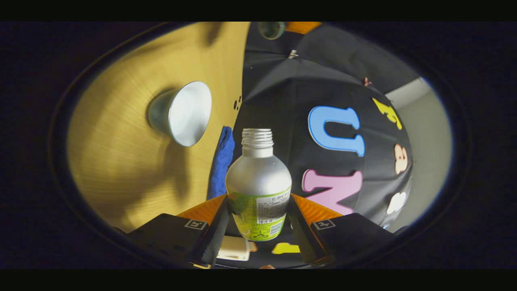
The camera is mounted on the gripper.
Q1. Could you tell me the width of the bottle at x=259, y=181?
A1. 2.2 inches

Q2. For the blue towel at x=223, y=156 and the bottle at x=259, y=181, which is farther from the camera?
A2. the blue towel

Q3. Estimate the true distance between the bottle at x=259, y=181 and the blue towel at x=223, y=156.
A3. 14.1 inches

